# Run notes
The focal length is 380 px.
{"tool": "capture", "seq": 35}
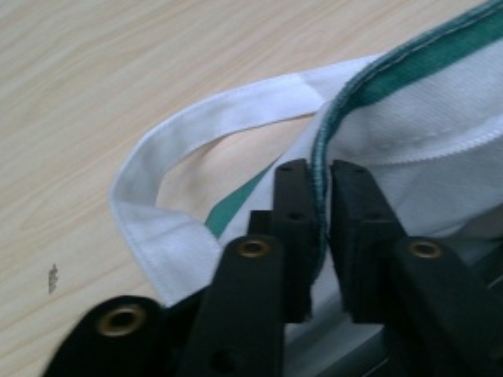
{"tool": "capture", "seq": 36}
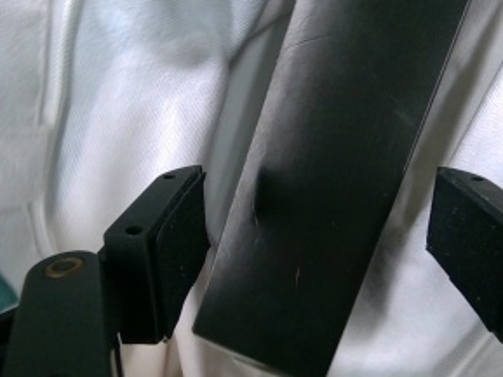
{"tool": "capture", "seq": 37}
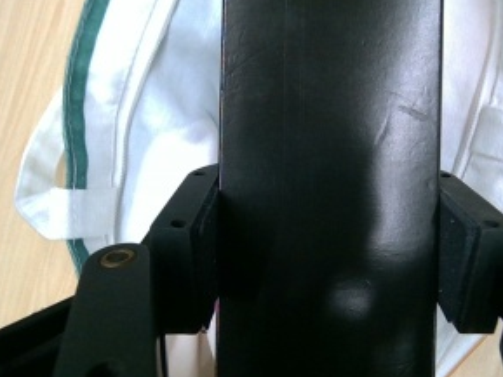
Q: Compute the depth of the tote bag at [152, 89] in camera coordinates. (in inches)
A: The camera is 7.9 inches from the tote bag at [152, 89].
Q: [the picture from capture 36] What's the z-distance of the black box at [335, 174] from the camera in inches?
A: The camera is 4.5 inches from the black box at [335, 174].
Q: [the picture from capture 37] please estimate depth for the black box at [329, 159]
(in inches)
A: Roughly 2.9 inches.
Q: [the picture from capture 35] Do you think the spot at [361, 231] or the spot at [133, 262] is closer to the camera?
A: The spot at [361, 231] is the nearer one.
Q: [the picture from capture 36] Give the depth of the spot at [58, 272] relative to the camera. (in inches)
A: The camera is 2.8 inches from the spot at [58, 272].
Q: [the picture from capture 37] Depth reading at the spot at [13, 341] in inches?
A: I'd say 2.6 inches.
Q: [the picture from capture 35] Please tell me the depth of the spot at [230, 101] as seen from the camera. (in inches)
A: The camera is 8.5 inches from the spot at [230, 101].
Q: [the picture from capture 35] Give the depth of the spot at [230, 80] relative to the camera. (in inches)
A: Its depth is about 9.0 inches.
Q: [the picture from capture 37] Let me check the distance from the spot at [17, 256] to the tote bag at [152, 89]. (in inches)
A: They're about 8.7 inches apart.
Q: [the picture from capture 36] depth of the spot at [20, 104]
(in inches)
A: Maybe 4.6 inches.
